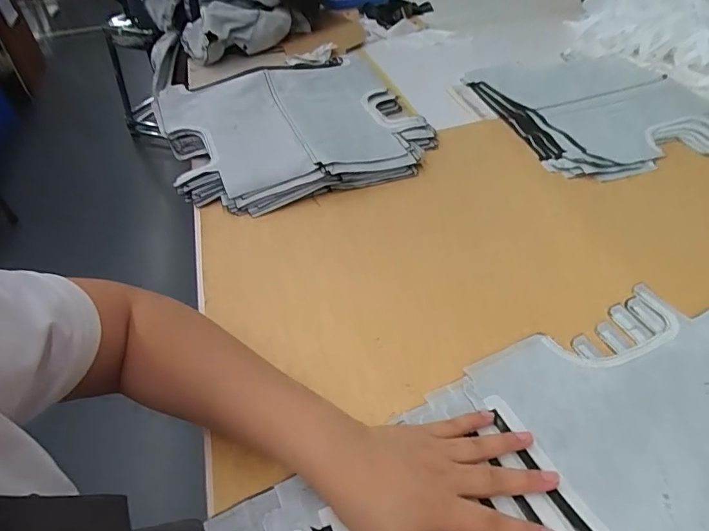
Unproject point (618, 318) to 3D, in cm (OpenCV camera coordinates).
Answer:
(26.0, 5.2, 46.1)

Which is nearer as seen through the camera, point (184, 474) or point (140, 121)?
point (184, 474)

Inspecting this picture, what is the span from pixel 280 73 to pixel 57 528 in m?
0.74

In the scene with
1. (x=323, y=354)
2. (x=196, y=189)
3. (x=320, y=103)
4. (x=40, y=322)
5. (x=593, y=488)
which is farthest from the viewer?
(x=320, y=103)

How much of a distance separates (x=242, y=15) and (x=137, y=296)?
844 millimetres

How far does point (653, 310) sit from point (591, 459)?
0.19 metres

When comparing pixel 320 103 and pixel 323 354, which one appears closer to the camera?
pixel 323 354

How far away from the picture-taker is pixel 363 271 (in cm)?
67.8

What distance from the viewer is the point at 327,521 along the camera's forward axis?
0.33 metres

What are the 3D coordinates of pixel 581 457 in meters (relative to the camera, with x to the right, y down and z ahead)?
(0.172, 0.145, 0.354)

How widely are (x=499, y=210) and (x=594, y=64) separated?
463 millimetres

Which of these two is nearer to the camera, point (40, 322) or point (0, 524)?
point (0, 524)

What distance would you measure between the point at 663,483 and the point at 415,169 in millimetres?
452

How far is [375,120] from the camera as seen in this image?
0.73 metres

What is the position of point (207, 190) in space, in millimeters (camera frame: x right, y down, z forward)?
(-194, -99, 619)

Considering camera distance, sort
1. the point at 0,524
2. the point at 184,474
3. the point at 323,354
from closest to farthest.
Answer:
1. the point at 0,524
2. the point at 184,474
3. the point at 323,354

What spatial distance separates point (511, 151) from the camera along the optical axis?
0.69m

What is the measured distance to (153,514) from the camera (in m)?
0.47

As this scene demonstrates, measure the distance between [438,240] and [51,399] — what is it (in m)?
0.51

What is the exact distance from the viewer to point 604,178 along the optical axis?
61.8cm

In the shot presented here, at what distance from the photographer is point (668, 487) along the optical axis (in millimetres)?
337

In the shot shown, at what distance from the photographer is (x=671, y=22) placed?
883 millimetres

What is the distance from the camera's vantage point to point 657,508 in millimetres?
326
